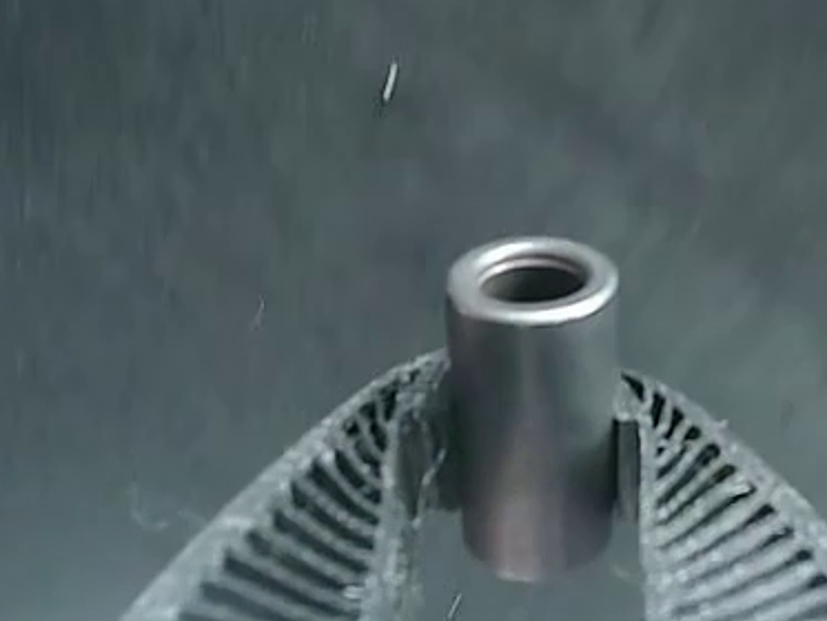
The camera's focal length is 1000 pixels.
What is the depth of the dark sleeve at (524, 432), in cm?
12.5
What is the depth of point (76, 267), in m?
0.253
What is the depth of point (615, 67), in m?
0.303
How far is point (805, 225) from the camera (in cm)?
30.4
